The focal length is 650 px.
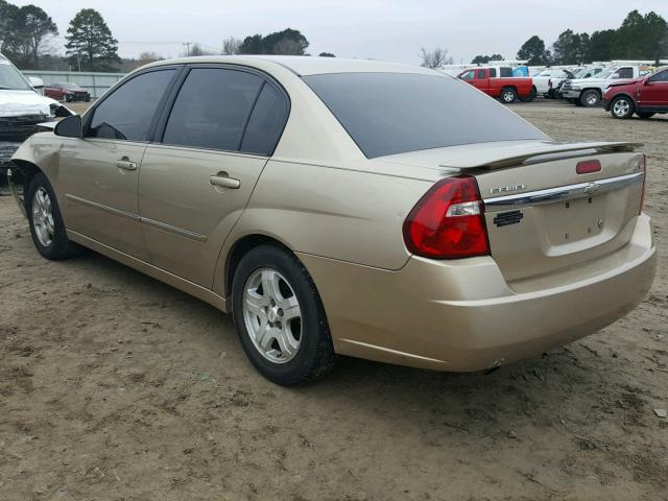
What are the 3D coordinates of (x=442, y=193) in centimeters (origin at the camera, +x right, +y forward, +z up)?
(42, 252, 22)

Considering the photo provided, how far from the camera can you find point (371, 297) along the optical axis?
270 centimetres

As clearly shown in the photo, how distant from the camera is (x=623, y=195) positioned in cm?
310

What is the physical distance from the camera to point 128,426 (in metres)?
2.93

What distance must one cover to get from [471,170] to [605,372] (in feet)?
5.40

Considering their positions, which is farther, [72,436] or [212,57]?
[212,57]

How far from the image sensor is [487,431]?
2938 mm

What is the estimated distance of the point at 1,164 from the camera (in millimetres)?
8547

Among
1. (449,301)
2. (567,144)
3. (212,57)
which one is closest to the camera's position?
(449,301)

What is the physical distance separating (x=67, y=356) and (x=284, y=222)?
1.60 metres

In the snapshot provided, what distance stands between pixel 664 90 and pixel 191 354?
1901 cm

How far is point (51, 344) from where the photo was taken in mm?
3818

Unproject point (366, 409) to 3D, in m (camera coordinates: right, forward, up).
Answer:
(0.16, 3.13, -0.77)

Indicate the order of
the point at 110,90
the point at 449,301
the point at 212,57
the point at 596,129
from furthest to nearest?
the point at 596,129 > the point at 110,90 > the point at 212,57 > the point at 449,301

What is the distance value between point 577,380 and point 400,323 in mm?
1333

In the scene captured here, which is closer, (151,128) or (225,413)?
(225,413)

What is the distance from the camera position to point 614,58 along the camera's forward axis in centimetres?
7700

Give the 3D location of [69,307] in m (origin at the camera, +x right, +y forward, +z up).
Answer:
(-1.81, 4.44, -0.39)

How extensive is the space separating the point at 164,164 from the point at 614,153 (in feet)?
8.03

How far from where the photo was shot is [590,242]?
2.92m

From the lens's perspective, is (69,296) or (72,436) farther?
(69,296)

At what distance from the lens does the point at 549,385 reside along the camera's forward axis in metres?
3.35

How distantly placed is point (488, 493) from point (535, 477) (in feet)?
0.76
